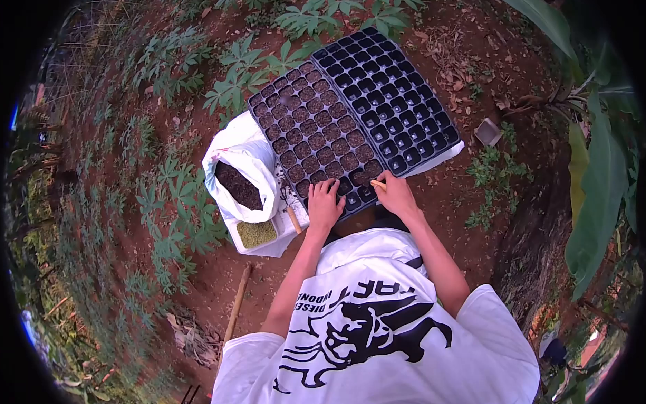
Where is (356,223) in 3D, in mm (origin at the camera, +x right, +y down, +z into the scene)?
(220, 143, 1370)

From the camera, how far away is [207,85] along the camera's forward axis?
1417mm

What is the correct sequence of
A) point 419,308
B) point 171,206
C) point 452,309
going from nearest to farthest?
point 419,308 → point 452,309 → point 171,206

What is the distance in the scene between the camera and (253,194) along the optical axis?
2.018 feet

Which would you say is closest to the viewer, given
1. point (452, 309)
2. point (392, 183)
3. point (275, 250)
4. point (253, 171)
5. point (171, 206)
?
point (452, 309)

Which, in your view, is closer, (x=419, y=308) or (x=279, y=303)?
(x=419, y=308)

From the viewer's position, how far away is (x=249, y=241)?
0.70 meters

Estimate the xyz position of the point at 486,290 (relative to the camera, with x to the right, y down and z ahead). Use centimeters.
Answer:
(26.6, 14.2, 24.6)

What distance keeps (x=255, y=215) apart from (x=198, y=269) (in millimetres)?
1457

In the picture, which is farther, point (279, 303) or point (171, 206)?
point (171, 206)

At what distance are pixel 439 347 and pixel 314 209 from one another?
1.362 ft

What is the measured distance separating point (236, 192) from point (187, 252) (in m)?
1.26

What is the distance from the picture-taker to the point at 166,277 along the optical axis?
1.21 m

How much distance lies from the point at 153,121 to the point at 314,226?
7.107 ft

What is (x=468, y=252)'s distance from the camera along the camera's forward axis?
142.8 centimetres

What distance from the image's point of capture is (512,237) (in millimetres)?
1183

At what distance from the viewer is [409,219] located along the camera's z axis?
425 millimetres

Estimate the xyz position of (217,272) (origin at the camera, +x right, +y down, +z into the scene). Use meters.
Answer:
(-0.926, 0.611, 1.615)

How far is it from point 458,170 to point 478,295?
1.22 m

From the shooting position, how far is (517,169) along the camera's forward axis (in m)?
0.65

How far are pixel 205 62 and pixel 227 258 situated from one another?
1.76m

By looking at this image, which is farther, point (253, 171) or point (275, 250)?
point (275, 250)

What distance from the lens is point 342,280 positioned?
363 mm
